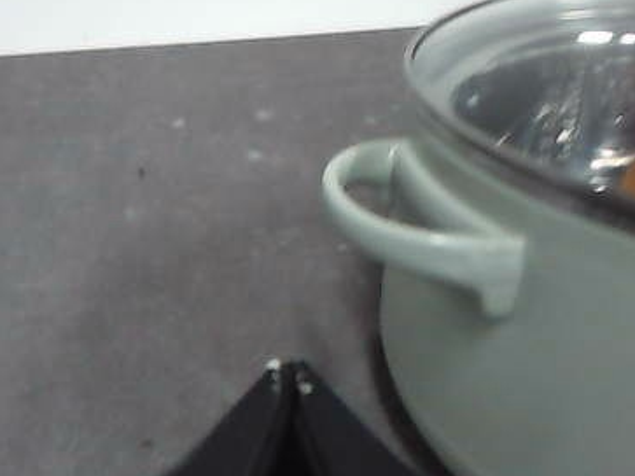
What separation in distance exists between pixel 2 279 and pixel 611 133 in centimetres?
30.7

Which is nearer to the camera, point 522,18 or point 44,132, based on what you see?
point 522,18

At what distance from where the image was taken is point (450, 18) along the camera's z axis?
0.317 metres

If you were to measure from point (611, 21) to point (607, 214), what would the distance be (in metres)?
0.185

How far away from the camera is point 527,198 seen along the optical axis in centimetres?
20.7

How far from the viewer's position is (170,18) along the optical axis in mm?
737

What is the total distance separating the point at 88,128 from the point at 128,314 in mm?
238

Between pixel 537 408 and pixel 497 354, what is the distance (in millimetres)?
18

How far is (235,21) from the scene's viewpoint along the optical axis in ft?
2.468

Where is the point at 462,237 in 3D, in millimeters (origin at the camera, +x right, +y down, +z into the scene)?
(38, 0, 211)

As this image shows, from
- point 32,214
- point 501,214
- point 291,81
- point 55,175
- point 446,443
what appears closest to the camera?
point 501,214

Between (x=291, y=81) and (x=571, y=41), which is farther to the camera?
(x=291, y=81)

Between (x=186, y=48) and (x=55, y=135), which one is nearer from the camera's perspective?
(x=55, y=135)

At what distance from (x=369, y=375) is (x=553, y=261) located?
15.6 centimetres

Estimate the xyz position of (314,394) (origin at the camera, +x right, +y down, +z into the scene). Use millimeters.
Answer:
(-1, 23, 117)

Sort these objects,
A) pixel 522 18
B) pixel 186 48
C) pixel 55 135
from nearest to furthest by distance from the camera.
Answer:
pixel 522 18 < pixel 55 135 < pixel 186 48

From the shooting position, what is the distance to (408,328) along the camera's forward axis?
283 millimetres

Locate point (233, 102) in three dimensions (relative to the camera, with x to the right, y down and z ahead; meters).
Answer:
(-0.066, -0.107, 0.620)

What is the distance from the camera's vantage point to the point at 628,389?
0.205 metres

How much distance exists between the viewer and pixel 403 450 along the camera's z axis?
31.1cm

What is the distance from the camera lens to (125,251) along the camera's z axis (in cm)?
43.4

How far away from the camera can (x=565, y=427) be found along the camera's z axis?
22.2cm

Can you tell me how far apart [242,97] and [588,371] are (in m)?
0.461
